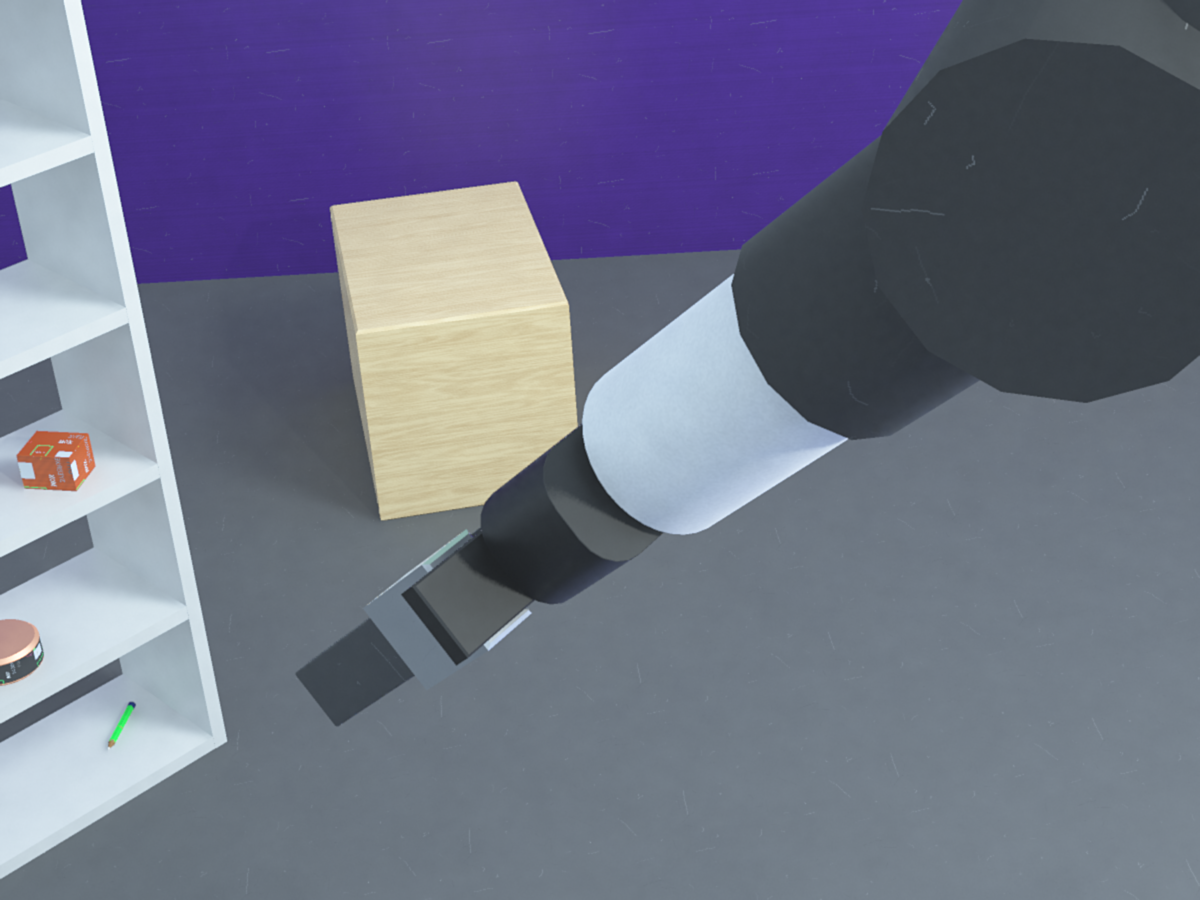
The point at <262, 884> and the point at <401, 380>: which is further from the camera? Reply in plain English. Of the pair the point at <262, 884> and the point at <401, 380>, the one farther out is the point at <401, 380>.
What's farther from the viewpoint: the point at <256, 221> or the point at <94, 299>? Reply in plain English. From the camera's viewpoint, the farther of the point at <256, 221> and the point at <94, 299> is the point at <256, 221>.
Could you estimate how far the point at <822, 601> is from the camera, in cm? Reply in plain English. The z-distance from the camera to the point at <822, 601> is 258 centimeters.
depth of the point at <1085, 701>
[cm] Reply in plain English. From where the picture was taken, the point at <1085, 701> is about 237 centimeters away.
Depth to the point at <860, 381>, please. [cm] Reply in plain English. The range from the camera to the point at <860, 381> is 36 centimeters.
